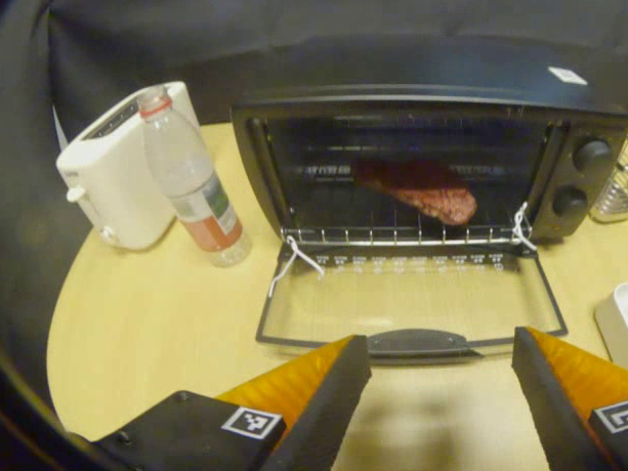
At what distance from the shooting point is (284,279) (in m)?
0.345

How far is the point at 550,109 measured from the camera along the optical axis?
180 millimetres

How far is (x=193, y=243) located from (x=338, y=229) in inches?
8.51

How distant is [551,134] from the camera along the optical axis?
199 millimetres

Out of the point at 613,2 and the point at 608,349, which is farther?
the point at 613,2

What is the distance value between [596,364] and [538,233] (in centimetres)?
24.8

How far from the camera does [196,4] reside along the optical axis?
43.6 centimetres

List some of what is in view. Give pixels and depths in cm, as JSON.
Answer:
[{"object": "handle", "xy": [419, 343], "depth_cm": 25.4}, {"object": "electric oven", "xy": [431, 170], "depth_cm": 30.7}]

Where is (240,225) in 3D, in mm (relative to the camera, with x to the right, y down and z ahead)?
(-86, -10, 372)

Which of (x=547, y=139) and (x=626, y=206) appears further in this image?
(x=626, y=206)

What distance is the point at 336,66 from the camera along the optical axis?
0.281 m

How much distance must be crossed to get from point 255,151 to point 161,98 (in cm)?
10.6

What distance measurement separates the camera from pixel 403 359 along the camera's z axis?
0.255m

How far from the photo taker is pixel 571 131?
18.7 centimetres

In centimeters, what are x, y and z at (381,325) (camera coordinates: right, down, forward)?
(5.7, 9.6, 29.3)

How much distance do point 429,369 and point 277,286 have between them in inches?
6.49

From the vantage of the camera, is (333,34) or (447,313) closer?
(447,313)

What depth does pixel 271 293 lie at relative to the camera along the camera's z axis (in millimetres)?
310
